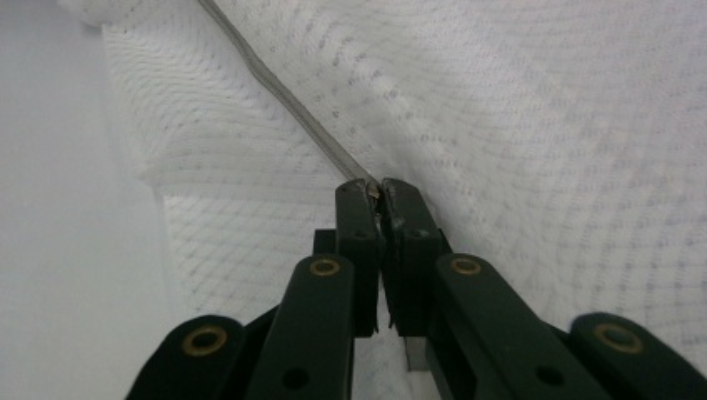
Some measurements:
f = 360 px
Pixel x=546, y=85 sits 127 mm from the camera.
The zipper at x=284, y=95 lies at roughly 135 mm from the camera.
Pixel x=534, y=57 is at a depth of 129 mm.
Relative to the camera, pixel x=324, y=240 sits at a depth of 86 mm.
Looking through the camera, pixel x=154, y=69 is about 175 mm away.
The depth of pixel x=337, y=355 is 50 mm.
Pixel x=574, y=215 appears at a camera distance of 117 mm.
